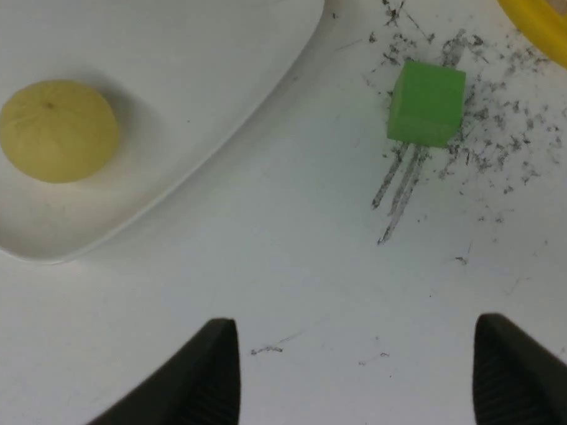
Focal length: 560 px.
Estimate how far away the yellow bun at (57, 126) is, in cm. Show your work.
Physical size: about 5.3 cm
Edge pixels: (42, 81), (75, 181)
Size in pixels = sqrt((75 - 42)^2 + (181 - 81)^2) = 105 px
Depth = focal length * physical size / size in pixels = 560 * 5.3 / 105 = 28.3 cm
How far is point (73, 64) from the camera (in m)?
0.327
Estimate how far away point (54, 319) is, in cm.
29.6
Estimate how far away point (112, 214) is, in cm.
30.4
